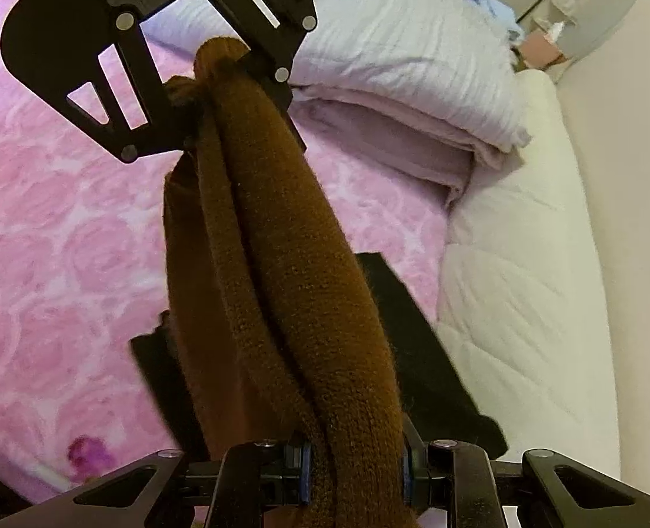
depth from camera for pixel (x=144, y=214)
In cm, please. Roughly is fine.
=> 65 cm
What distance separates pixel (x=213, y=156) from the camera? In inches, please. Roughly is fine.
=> 6 in
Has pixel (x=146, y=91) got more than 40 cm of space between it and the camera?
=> no
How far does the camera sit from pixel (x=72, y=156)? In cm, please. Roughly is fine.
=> 64 cm
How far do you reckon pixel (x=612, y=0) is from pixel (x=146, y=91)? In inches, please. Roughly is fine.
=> 66 in
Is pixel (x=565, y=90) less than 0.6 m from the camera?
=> no
